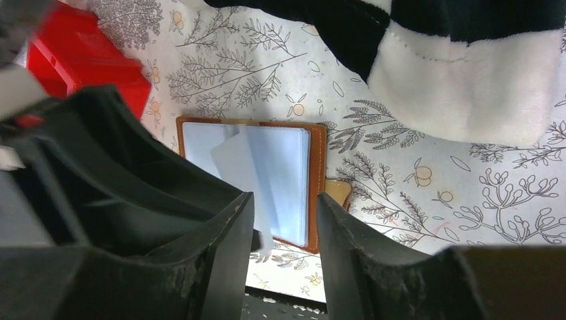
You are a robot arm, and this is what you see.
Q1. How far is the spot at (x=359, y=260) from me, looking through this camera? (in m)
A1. 0.064m

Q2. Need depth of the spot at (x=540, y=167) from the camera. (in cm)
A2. 15.6cm

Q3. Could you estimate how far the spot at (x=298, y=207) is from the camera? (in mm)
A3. 228mm

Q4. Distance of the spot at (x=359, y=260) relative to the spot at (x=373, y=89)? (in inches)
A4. 4.9in

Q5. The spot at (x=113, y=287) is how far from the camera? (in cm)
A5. 3.6cm

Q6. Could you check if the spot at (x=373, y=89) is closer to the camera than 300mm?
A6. Yes

